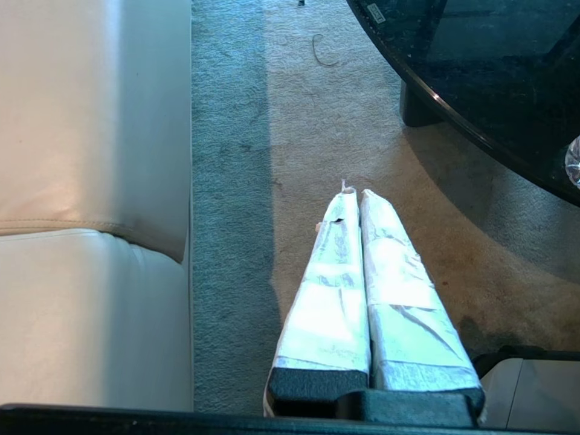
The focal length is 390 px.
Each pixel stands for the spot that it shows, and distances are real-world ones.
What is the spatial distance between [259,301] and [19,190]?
452mm

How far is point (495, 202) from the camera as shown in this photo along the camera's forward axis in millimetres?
759

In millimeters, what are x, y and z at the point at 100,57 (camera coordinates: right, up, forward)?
(-198, 168, 428)

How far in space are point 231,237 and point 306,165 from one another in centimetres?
21.2

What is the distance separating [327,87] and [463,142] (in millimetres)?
318

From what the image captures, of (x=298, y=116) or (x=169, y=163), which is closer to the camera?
(x=169, y=163)

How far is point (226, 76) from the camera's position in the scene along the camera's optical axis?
2.947 ft

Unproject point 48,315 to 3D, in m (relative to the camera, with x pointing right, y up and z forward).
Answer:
(-0.207, -0.084, 0.350)

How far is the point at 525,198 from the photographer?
0.756 metres

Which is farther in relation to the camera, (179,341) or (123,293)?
(179,341)

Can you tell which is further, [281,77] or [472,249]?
[281,77]

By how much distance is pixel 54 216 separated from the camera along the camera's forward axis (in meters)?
0.384

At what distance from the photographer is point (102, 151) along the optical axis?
1.326 ft

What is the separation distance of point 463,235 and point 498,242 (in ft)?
0.224

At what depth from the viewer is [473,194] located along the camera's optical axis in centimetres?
76.8

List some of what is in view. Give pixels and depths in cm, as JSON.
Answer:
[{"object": "carpet", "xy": [308, 121], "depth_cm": 84.9}, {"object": "sofa", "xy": [54, 150], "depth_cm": 39.8}]

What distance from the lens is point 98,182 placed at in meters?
0.396

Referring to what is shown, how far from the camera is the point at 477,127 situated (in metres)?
0.351
